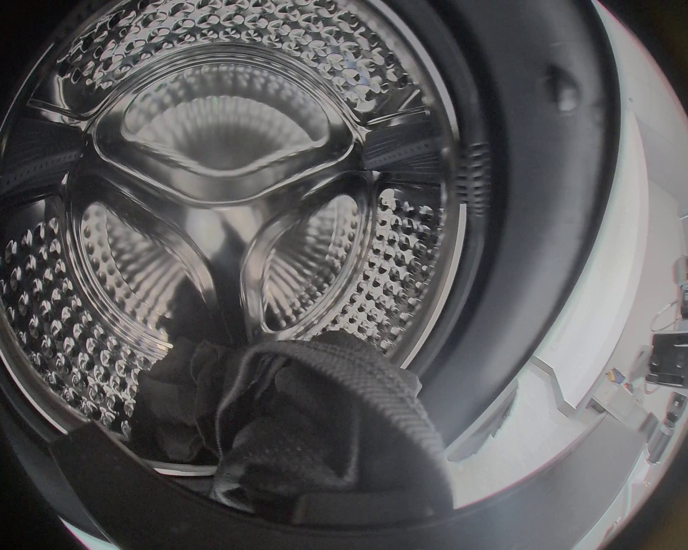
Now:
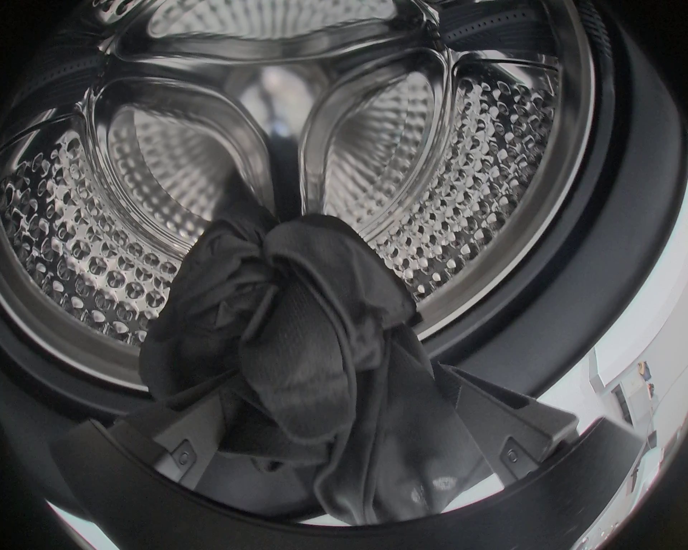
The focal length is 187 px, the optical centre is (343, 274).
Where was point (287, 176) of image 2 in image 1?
[230, 290]
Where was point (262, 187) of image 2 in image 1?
[209, 297]
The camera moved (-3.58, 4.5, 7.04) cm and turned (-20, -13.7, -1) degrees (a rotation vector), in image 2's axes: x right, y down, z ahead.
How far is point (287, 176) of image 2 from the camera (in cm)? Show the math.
Match in image 1: (230, 290)
Lens distortion: too large to triangulate
Depth by eye ~ 19.6 cm
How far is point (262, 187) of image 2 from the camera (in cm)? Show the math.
Match in image 1: (209, 297)
Lens distortion: too large to triangulate
Depth by eye ~ 19.5 cm
